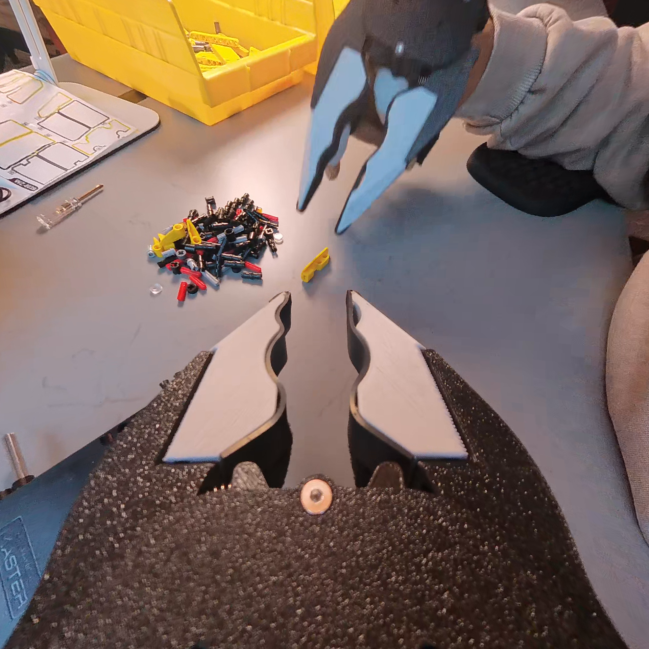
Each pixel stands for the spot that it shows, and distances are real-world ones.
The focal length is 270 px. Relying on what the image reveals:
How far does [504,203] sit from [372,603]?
36.5 cm

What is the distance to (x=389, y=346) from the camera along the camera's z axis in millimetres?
98

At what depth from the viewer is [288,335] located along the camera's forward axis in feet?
0.650

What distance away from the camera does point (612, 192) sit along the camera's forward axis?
0.294 m

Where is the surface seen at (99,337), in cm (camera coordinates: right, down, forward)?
(-15.3, 0.9, 18.5)

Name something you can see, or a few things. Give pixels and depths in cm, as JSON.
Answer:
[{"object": "yellow bin", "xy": [168, 59], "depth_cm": 28.2}, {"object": "printed sheet", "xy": [52, 140], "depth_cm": 27.0}, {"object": "grey counter", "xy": [456, 316], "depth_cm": 21.8}]

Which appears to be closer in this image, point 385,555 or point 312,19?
point 385,555

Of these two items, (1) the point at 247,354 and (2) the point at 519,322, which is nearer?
(1) the point at 247,354

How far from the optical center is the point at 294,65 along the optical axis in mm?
356

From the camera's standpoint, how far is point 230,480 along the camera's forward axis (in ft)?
0.212

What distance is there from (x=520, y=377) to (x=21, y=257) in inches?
15.28

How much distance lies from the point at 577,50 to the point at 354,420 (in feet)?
1.139

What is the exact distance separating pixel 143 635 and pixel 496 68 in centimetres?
35.3

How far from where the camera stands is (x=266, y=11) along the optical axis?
14.80 inches

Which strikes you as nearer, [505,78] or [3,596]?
[3,596]

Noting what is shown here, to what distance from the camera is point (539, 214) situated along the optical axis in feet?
0.950

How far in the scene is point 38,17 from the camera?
181.2 centimetres

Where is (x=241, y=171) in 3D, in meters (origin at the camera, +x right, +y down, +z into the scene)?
(-0.088, -0.162, 0.290)
